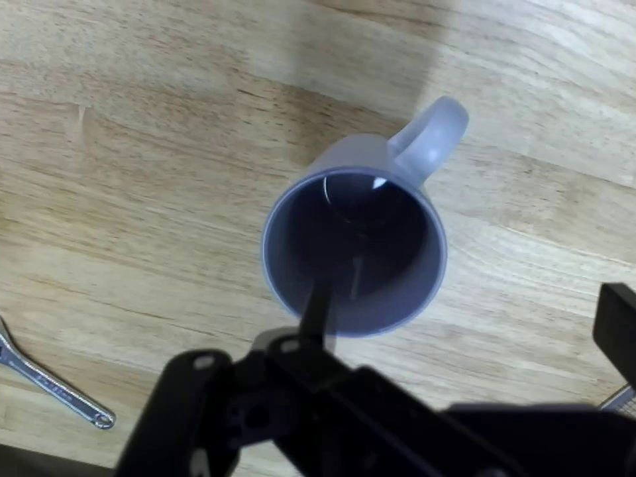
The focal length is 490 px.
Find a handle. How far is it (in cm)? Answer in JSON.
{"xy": [79, 403], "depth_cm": 41.3}
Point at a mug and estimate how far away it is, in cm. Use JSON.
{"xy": [352, 230], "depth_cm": 33.8}
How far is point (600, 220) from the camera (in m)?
0.344
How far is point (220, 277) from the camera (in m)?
0.370
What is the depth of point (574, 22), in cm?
29.6
